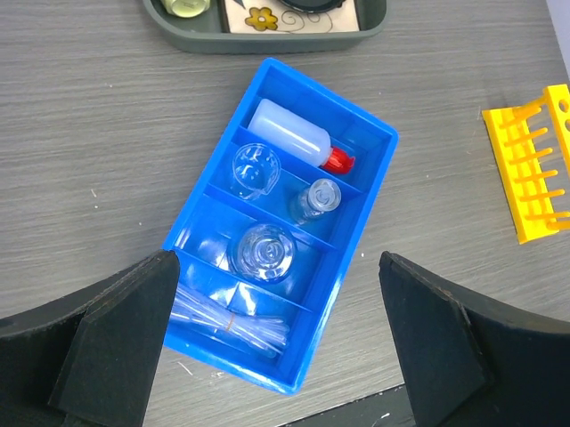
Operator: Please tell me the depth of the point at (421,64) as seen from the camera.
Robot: 0.588 meters, roughly.
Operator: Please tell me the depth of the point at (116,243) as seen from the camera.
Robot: 0.428 meters, roughly.
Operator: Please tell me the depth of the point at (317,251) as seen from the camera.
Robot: 0.486 meters, roughly.
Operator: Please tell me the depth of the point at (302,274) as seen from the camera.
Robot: 0.476 meters, roughly.
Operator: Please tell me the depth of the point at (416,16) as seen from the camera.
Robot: 0.603 meters, roughly.
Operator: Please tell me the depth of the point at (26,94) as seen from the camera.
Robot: 0.428 meters, roughly.
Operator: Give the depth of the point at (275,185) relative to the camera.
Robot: 0.487 meters, roughly.
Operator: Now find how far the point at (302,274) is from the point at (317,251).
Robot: Around 0.038 meters, point to point.
